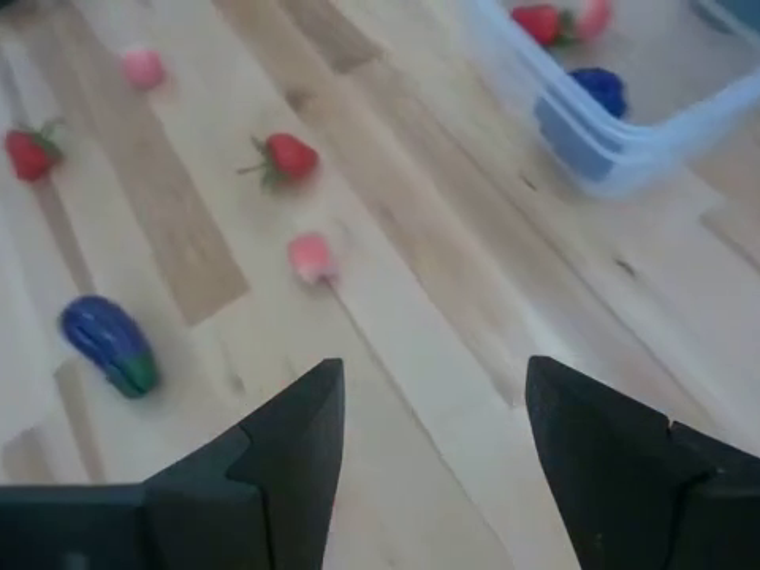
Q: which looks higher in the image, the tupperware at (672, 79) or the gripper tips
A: The tupperware at (672, 79) is higher in the image.
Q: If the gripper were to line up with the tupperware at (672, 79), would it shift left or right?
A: Right, that's it.
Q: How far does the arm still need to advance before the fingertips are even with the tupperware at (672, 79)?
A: Around 10.6in to go.
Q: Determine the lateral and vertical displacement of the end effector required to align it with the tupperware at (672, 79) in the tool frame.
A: It's 6.9in right and 2.6in up.
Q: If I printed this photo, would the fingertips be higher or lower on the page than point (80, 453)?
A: In the photo, the fingertips appear higher than point (80, 453).
